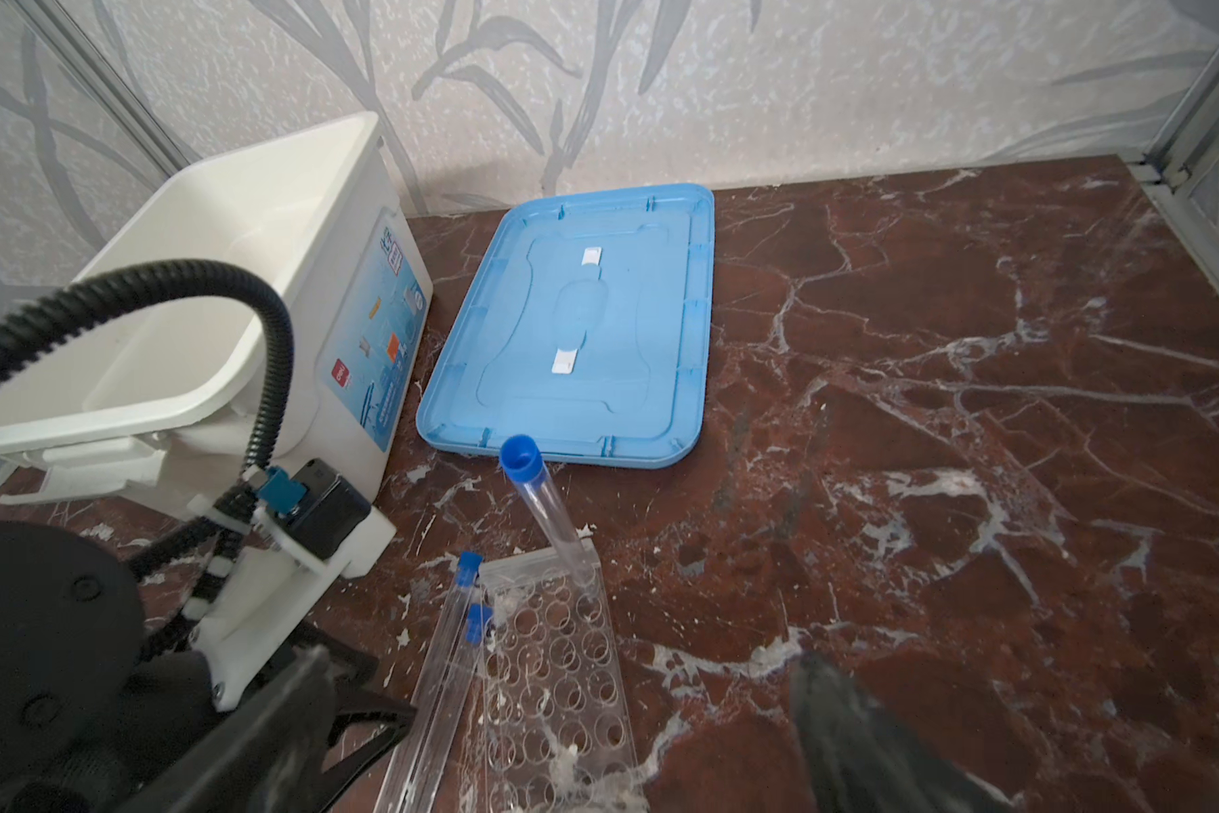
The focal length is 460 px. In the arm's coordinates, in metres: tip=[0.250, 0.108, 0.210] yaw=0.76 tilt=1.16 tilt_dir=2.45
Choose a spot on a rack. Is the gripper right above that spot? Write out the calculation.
Rack: at (549, 696)
Spot straight below the gripper: (646, 750)
Offset right in the image ≈ -0.054 m
Offset up in the image ≈ 0.026 m
Image right, in the arm's axes = (cos(yaw), sin(yaw)) = (cos(0.76), sin(0.76)) = (0.725, 0.689)
Image up, in the arm's axes = (-sin(yaw), cos(yaw)) = (-0.689, 0.725)
Move = offset right · image right + offset up · image up = -0.054 · (0.725, 0.689) + 0.026 · (-0.689, 0.725) = (-0.057, -0.018) m
Goal = tip + move = (0.250, 0.108) + (-0.057, -0.018) = (0.193, 0.090) m
Length of the move = √((-0.057)² + (-0.018)²) = 0.060 m
Lined up (within 0.02 m)? 0.060 ≥ 0.02, so no
